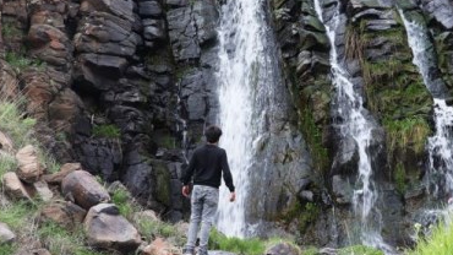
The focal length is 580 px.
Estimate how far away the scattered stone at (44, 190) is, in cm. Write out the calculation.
Endpoints: (36, 181), (49, 201)
Real span ≈ 33.7 cm
Apparent span = sqrt((49 - 36)^2 + (201 - 181)^2) = 24 px
Distance from the camera = focal length * real span / apparent span = 580 * 33.7 / 24 = 814.4 cm
